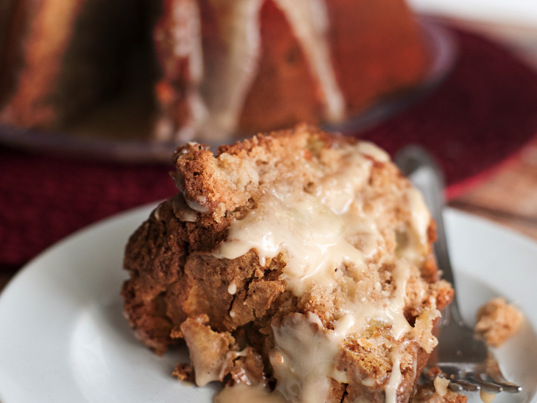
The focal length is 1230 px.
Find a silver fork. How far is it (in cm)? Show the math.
Location: (452, 326)
Edges: (412, 145), (479, 390)
Apparent span = √((479 - 412)² + (390 - 145)²) = 254 px
Actual span ≈ 8.3 cm
Depth = focal length × actual span / apparent span = 1230 × 8.3 / 254 = 40.2 cm
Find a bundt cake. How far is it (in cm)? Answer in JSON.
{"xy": [297, 289], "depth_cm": 37.2}
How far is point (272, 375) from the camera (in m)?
0.382
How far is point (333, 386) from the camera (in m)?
0.366
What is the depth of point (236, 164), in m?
0.391
